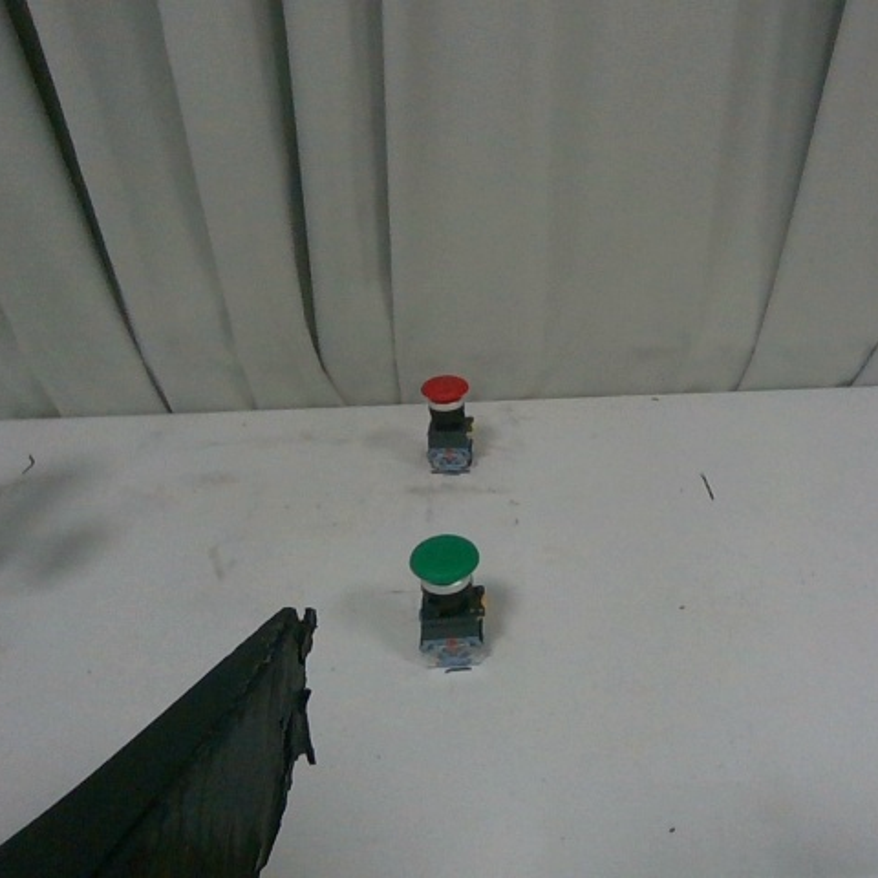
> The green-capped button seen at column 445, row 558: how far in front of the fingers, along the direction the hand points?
Something like 23.7cm.
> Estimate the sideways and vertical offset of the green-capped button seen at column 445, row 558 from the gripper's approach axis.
The gripper should go 4.8cm left and 18.1cm down.
